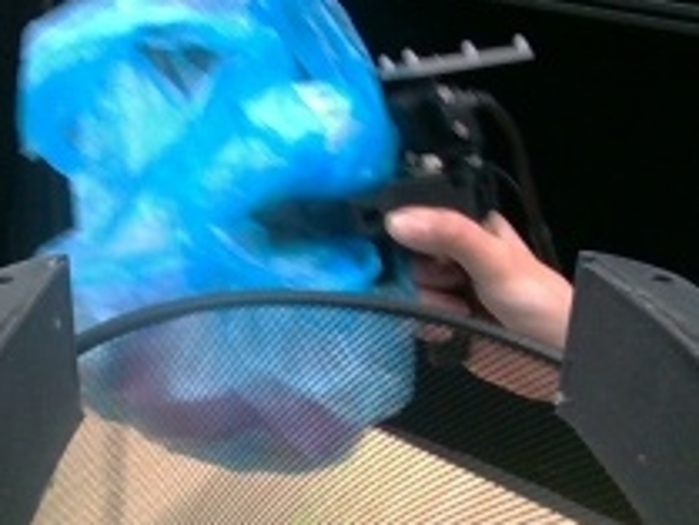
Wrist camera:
Where along the depth axis is the spot at pixel 647,58, counting from the camera? I need it in m.
1.113

Where along the depth axis is the spot at pixel 453,148, counting from the camera? I need it in m.
0.364

Where along the depth axis is the spot at pixel 229,58, counting from the camera? I need it in m.
0.324

Where along the depth axis is the spot at pixel 436,265, counting from the camera? I need it in m.
0.383

Where along the depth axis is the spot at pixel 627,145, counting from the camera? I need it in m.
1.154

